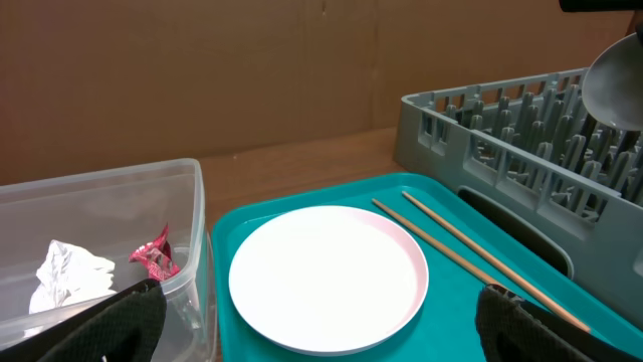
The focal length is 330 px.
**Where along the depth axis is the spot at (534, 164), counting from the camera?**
316 mm.

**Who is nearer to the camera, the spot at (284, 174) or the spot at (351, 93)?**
The spot at (284, 174).

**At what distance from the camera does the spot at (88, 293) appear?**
272 mm.

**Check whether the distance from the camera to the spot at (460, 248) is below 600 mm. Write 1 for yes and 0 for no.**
1

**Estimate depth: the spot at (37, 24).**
440 mm.

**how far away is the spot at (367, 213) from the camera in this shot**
374 mm.

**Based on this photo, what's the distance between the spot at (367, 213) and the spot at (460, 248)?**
106 mm.

